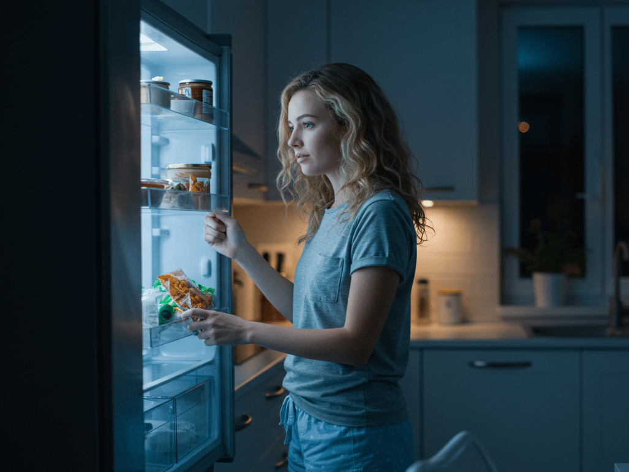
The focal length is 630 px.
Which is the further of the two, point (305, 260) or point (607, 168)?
point (607, 168)

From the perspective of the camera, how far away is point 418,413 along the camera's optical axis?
2433mm

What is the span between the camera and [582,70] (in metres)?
2.93

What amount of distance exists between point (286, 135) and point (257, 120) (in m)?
1.12

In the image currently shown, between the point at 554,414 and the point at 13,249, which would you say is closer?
the point at 13,249

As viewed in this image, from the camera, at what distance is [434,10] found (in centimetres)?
260

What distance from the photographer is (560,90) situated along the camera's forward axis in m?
2.95

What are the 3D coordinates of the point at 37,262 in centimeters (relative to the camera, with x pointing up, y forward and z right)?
(-4, 95, -41)

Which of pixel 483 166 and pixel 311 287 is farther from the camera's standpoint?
pixel 483 166

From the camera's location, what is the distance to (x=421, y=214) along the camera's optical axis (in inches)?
48.9

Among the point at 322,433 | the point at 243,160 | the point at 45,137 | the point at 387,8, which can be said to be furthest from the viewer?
the point at 387,8

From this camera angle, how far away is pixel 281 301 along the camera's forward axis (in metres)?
1.41

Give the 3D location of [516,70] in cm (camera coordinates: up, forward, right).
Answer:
(79, 297, 97)

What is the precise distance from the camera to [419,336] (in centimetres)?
250

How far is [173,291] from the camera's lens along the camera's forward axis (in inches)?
47.9

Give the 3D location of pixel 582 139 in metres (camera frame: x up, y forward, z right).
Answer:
(0.46, 2.94, 1.28)

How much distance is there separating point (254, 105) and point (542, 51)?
4.82 ft

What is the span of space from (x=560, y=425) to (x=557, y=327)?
52 centimetres

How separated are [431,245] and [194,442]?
6.01 ft

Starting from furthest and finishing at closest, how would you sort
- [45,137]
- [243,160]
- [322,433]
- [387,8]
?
1. [387,8]
2. [243,160]
3. [322,433]
4. [45,137]

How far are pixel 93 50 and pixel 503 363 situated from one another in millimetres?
1937

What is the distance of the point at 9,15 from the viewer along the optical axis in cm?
95

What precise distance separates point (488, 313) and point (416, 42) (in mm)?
1270
